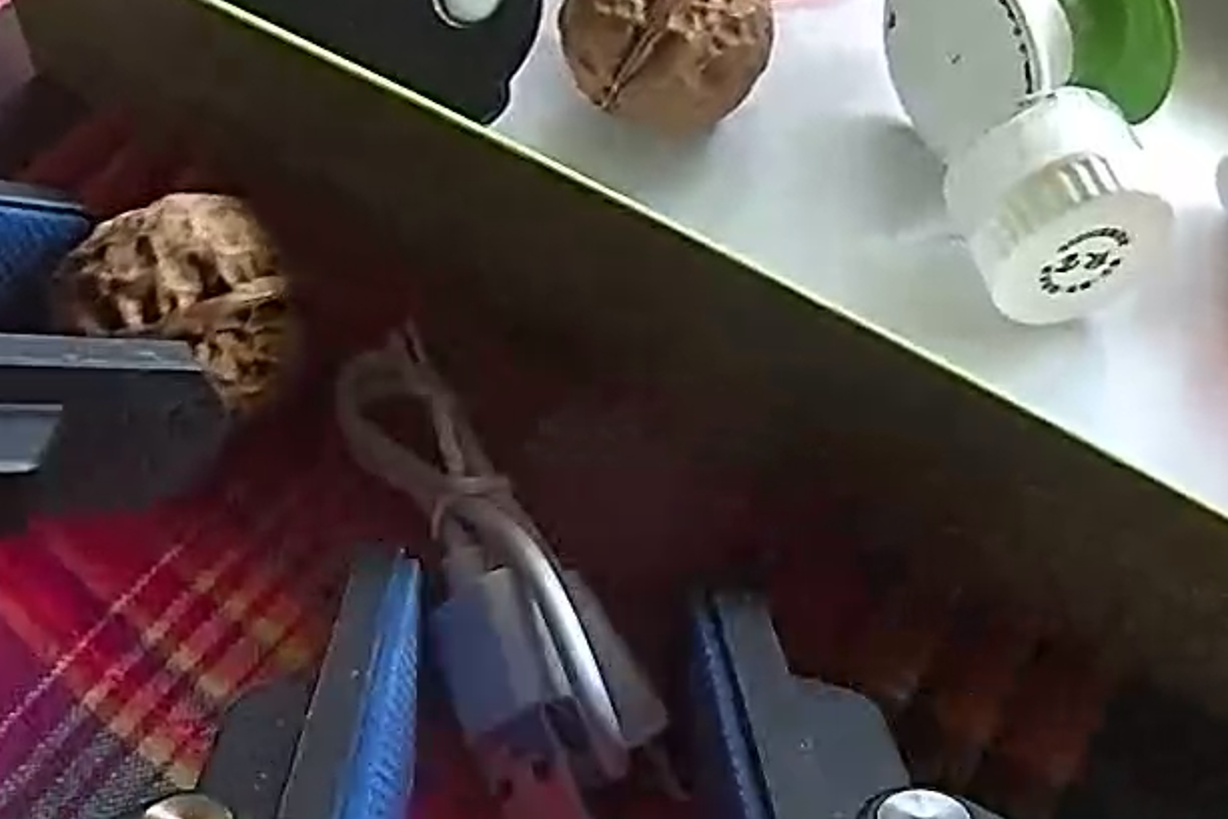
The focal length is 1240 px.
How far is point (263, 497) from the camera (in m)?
0.137
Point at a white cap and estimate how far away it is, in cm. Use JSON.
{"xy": [1062, 215], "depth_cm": 13.5}
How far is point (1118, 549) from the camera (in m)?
0.106
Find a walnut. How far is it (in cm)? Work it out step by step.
Position in the image: (662, 25)
Endpoints: (560, 17), (772, 47)
Size in pixels = √((772 - 560)² + (47 - 17)²) = 214 px
Physical size ≈ 2.9 cm
Depth = focal length × physical size / size in pixels = 1240 × 2.9 / 214 = 16.8 cm
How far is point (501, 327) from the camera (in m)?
0.146
